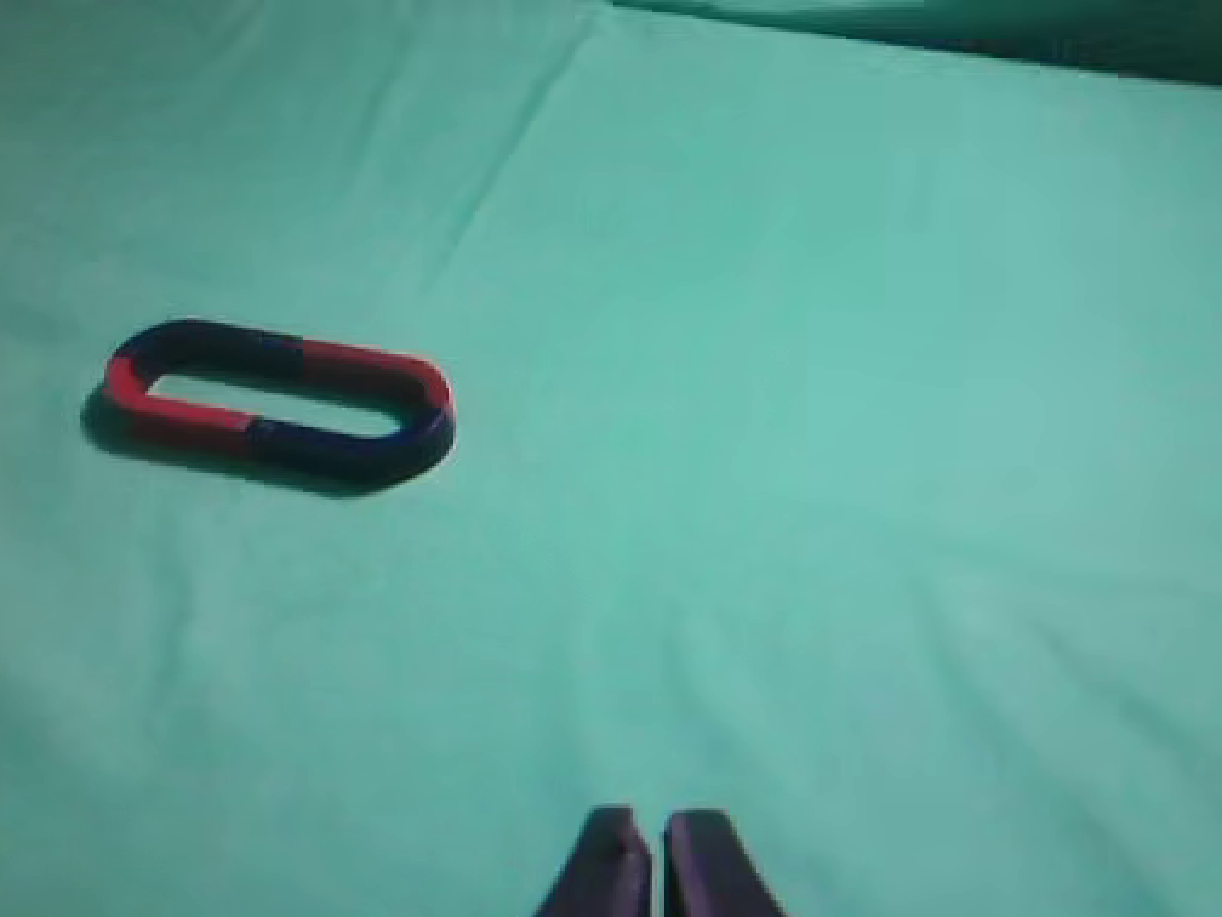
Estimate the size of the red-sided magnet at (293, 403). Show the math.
Physical size ~ 16.6 cm
Endpoints: (109, 372), (455, 432)
Apparent size = sqrt((455 - 109)**2 + (432 - 372)**2) = 351 px
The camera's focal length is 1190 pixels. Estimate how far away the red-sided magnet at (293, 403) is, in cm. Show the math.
Depth = focal length * physical size / apparent size = 1190 * 16.6 / 351 = 56.3 cm
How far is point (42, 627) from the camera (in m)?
0.489
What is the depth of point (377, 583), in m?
0.501
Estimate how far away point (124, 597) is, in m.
0.498
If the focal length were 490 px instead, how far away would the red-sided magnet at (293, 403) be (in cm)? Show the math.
Depth = focal length * physical size / apparent size = 490 * 16.6 / 351 = 23.2 cm
